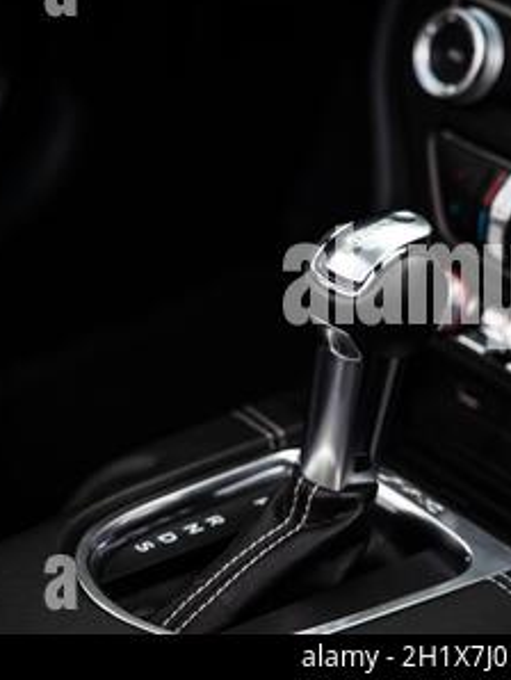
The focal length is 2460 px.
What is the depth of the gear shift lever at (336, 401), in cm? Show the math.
Opposite edges: (397, 211), (220, 631)
True size ~ 17.8 cm
Size in pixels = sqrt((397 - 220)**2 + (631 - 211)**2) = 456 px
Distance from the camera = focal length * true size / size in pixels = 2460 * 17.8 / 456 = 96.0 cm
